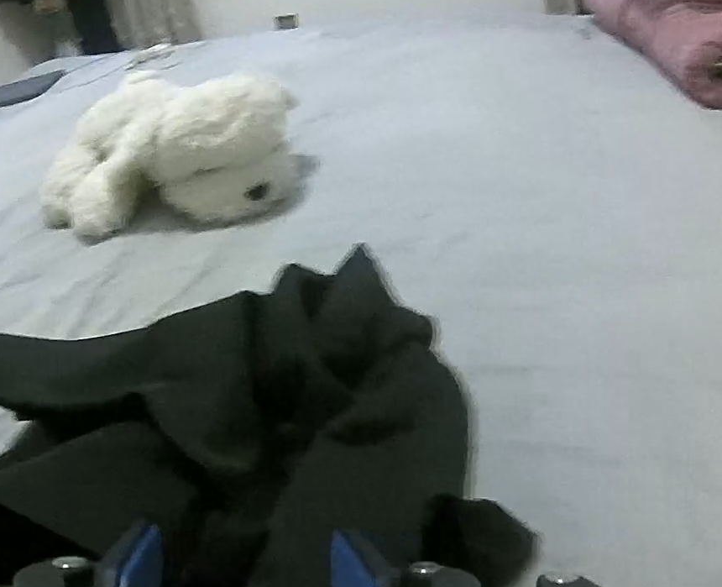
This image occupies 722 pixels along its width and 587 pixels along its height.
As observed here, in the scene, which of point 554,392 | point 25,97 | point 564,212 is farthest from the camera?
point 25,97

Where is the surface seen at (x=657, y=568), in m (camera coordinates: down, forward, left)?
(0.102, 0.210, -0.123)

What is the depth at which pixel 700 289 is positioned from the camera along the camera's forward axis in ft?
1.193

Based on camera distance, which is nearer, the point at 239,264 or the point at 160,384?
the point at 160,384

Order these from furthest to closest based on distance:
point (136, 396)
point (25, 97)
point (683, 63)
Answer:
1. point (25, 97)
2. point (683, 63)
3. point (136, 396)

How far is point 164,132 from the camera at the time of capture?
0.461m

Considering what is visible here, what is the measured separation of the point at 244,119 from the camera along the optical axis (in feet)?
1.531

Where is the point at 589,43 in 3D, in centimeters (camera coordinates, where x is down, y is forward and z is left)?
(-43.9, 97.3, -41.0)

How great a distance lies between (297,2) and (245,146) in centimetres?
205.7

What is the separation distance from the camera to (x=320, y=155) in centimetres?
59.7

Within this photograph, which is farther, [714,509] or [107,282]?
[107,282]

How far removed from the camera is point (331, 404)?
22.4 cm

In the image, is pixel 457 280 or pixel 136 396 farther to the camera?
pixel 457 280

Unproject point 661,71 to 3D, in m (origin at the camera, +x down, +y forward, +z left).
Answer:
(-0.335, 0.805, -0.454)

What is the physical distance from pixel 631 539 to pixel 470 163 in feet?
1.271

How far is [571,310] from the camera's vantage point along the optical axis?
0.356m

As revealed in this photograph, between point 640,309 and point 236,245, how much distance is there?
288 millimetres

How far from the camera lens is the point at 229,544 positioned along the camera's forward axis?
196mm

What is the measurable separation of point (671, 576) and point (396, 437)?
5.03 inches

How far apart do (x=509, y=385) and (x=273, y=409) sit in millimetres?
132

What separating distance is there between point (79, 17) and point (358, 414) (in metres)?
2.531

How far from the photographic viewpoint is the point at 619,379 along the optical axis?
0.996ft

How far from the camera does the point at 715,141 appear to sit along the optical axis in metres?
0.574
